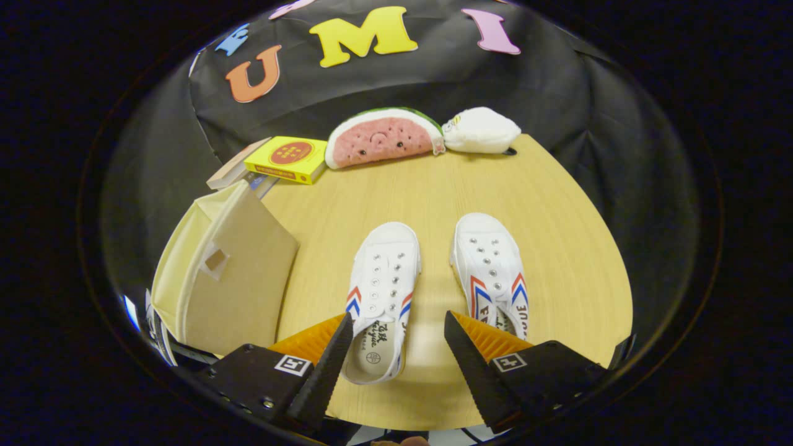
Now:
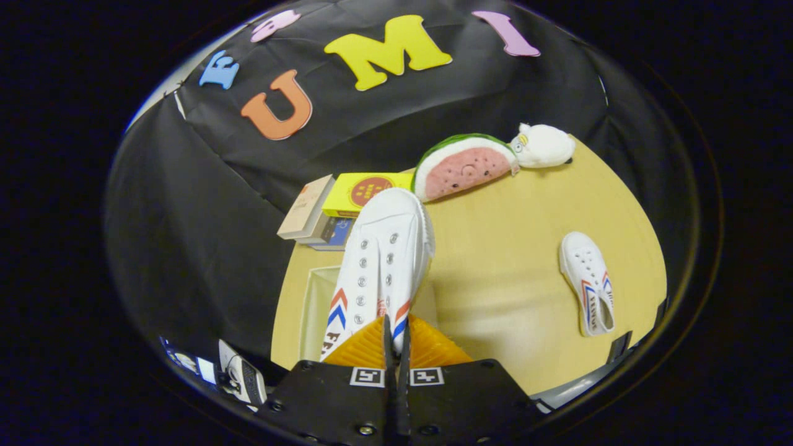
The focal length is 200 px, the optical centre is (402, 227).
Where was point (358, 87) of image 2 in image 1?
[322, 63]
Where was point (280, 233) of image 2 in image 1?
[208, 181]
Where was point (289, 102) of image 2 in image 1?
[263, 71]
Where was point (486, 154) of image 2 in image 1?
[403, 125]
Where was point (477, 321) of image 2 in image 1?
[314, 297]
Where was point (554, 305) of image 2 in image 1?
[420, 306]
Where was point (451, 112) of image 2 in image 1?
[401, 94]
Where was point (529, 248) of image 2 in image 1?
[411, 225]
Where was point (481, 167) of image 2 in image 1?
[393, 137]
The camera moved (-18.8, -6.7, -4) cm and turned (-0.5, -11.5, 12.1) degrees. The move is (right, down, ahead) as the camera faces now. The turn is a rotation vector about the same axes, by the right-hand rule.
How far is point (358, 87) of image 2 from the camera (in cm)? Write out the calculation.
In image 1: (322, 63)
Lens distortion: too large to triangulate
Estimated depth ≈ 53.1 cm
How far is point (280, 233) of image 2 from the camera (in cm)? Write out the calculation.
In image 1: (208, 181)
Lens distortion: too large to triangulate
Estimated depth ≈ 59.1 cm
